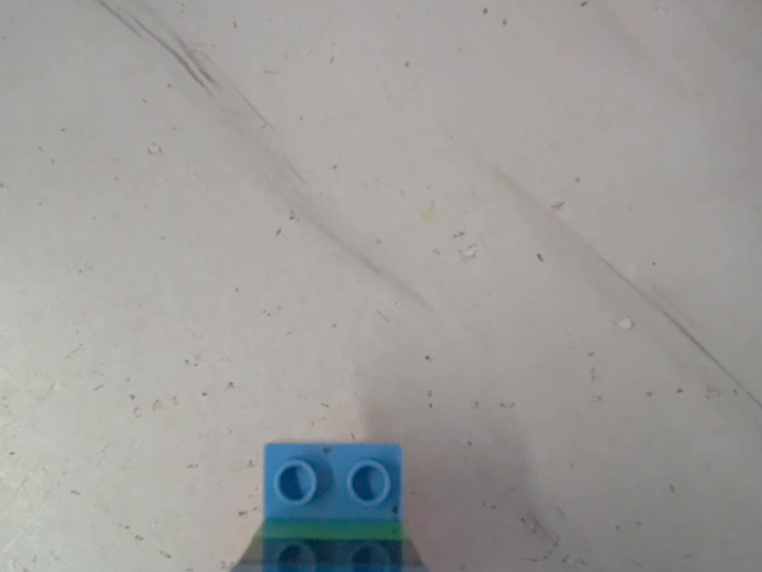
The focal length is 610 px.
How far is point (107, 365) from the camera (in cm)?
20.0
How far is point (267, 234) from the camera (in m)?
0.203
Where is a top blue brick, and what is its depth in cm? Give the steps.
Position in the image: (323, 481)
Edge pixels: (265, 481), (401, 481)
Span in pixels = 401 − 265 = 136 px
Physical span ≈ 2.6 cm
Depth = focal length × physical span / span in pixels = 610 × 2.6 / 136 = 11.7 cm
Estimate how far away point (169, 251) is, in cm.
20.4
